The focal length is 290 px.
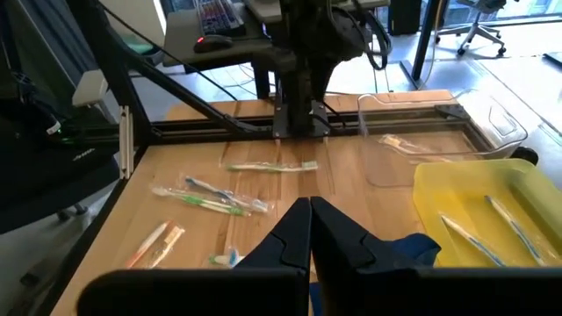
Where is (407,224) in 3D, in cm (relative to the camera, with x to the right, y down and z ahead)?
(19.5, 10.8, 46.1)

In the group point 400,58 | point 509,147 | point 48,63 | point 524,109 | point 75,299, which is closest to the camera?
point 75,299

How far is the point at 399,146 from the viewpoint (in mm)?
600

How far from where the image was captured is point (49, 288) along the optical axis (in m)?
0.41

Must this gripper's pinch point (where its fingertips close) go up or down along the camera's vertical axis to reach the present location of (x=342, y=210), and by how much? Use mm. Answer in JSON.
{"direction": "down", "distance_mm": 72}

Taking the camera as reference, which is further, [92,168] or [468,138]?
[92,168]

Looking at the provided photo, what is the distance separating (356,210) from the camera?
489mm

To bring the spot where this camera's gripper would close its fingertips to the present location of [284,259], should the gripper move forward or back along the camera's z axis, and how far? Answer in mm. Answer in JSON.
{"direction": "back", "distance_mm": 49}

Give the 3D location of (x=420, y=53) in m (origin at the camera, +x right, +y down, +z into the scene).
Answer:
(1.182, -0.930, 2.514)

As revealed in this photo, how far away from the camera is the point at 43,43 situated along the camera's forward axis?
107.4 cm

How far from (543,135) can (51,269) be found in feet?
9.90

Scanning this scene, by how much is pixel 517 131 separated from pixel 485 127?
98 millimetres

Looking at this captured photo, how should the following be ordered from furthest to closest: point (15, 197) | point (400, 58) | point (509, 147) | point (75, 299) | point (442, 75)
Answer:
point (400, 58) > point (442, 75) > point (15, 197) > point (509, 147) > point (75, 299)

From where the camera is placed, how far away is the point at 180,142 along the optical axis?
661mm

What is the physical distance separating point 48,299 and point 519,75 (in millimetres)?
3359

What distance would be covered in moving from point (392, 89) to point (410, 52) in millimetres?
908

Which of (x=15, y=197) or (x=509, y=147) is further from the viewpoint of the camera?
(x=15, y=197)

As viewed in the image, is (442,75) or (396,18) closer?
(442,75)

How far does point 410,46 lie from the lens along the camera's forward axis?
314.7 cm

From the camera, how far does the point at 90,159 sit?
1.04 meters

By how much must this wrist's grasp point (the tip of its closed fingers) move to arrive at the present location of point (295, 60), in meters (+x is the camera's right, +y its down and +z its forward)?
(0.001, -0.150, 0.274)

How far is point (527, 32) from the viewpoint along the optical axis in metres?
3.12

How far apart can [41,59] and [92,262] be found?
1063mm

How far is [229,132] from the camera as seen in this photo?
25.79 inches

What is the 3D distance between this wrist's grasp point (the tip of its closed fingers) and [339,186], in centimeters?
43.3

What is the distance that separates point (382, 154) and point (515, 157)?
22.6 centimetres

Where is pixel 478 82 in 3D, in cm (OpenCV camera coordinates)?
(168.3, -66.7, 248.6)
